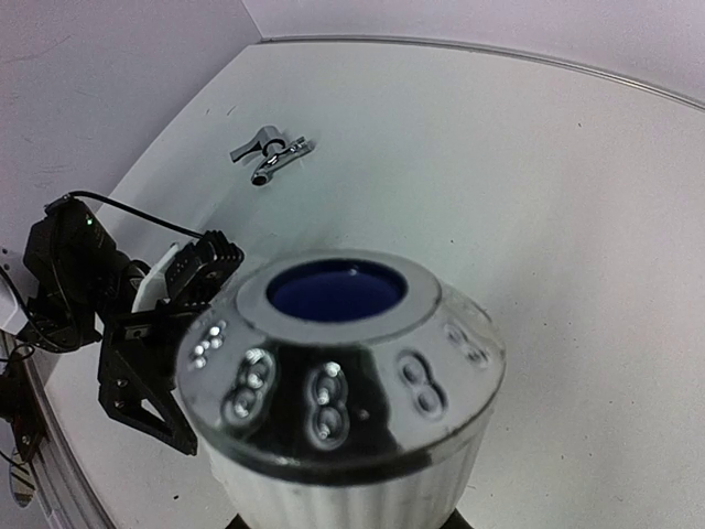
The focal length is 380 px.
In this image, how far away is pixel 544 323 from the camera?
251mm

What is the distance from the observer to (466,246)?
303 mm

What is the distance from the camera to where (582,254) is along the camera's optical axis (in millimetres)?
263

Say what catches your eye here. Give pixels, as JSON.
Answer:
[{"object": "chrome-capped fitting", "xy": [336, 363]}]

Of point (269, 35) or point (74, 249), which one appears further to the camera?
point (269, 35)

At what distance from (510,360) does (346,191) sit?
226 mm

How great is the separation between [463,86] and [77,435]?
62.5 centimetres

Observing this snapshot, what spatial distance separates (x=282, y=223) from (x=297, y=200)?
0.031 m

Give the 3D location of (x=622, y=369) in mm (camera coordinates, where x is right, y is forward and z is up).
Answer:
(197, 212, -74)

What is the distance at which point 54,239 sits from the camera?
218 mm

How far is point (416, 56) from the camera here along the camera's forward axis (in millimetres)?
460

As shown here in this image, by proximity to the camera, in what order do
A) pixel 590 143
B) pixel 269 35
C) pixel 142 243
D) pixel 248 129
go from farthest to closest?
pixel 269 35 → pixel 248 129 → pixel 142 243 → pixel 590 143

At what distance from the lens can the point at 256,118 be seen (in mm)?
510

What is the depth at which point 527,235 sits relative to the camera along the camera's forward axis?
288 mm

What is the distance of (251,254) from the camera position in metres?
0.381

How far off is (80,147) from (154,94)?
0.167 meters

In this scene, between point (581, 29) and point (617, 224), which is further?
point (581, 29)

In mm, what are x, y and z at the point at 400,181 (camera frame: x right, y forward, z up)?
(54, 360, 81)
